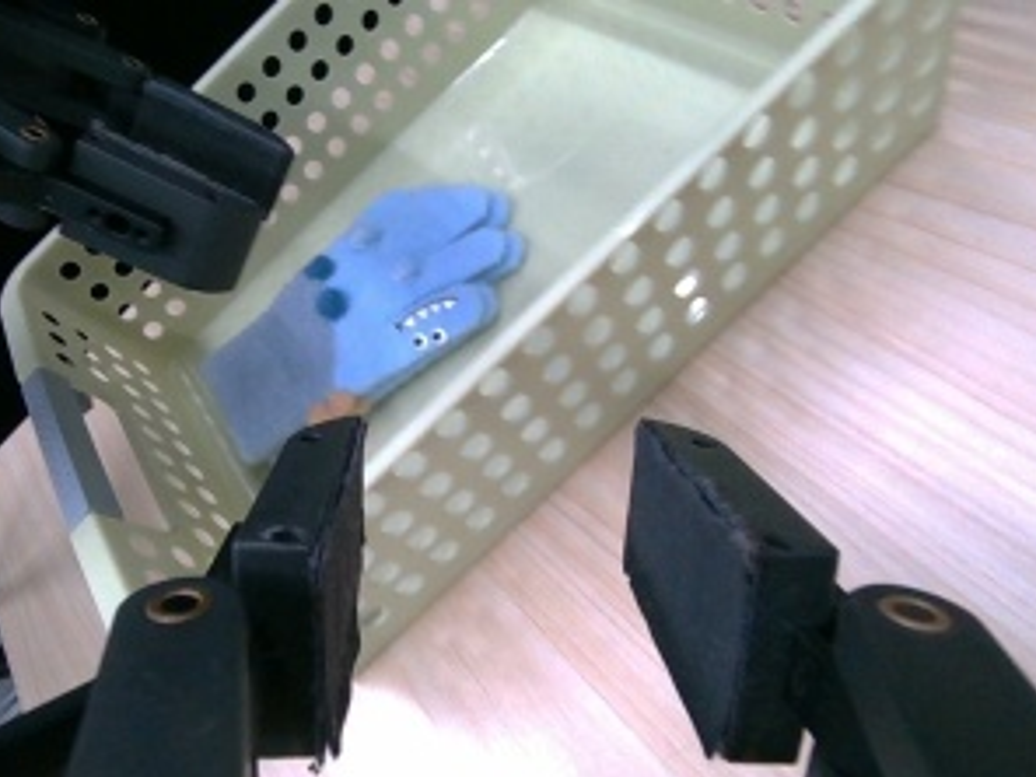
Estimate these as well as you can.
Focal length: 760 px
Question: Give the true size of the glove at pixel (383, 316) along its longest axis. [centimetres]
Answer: 14.0 centimetres

